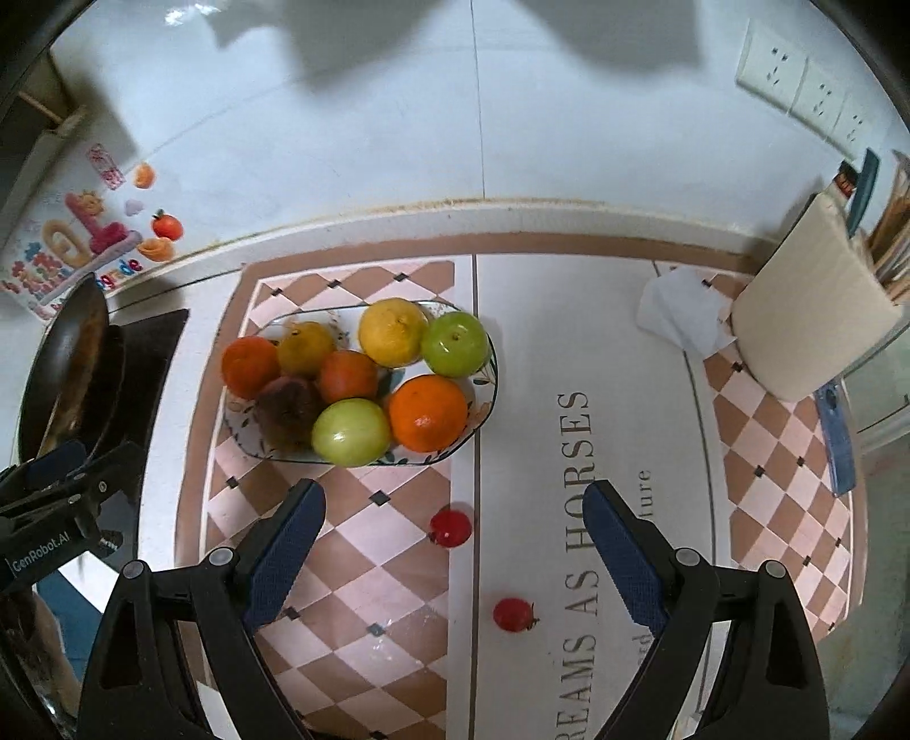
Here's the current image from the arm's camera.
Prompt: Work out which of the small red fruit located at [513, 615] and the fruit plate is closer to the camera.
Response: the small red fruit

Prompt: Jaw opening for the orange located at [427, 412]?
Response: 6.0 cm

Prompt: Can you estimate how wide the green apple located at [456, 342] actually is?
Response: 5.2 cm

Prompt: How far into the scene is the green apple located at [456, 342], counting from the camera?
Response: 26.7 cm

